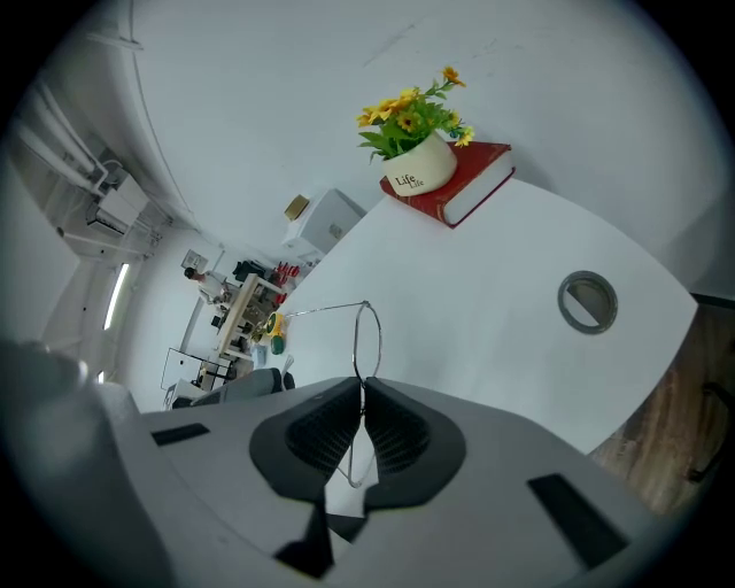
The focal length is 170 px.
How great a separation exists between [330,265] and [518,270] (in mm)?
439

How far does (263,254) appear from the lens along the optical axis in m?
2.599

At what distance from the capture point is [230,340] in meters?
1.782

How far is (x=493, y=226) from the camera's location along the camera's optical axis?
21.2cm

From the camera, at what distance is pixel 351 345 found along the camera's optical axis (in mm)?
298

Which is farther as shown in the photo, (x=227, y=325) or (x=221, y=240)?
(x=221, y=240)

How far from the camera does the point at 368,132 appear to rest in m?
0.223

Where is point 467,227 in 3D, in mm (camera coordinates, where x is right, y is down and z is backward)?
(159, -100, -240)

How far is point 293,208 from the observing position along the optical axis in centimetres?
69.8

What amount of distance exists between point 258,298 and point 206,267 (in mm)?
2085

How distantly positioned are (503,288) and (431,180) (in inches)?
7.72

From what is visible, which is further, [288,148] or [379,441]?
[288,148]

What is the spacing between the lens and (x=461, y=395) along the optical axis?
0.515 feet

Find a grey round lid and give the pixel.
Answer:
[586, 302]

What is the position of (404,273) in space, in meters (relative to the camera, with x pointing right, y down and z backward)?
(0.066, -0.031, -0.290)

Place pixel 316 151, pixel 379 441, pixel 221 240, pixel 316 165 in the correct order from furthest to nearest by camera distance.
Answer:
pixel 221 240 > pixel 316 165 > pixel 316 151 > pixel 379 441

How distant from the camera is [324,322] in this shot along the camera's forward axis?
0.388 meters

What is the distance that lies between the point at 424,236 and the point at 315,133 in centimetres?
57.7
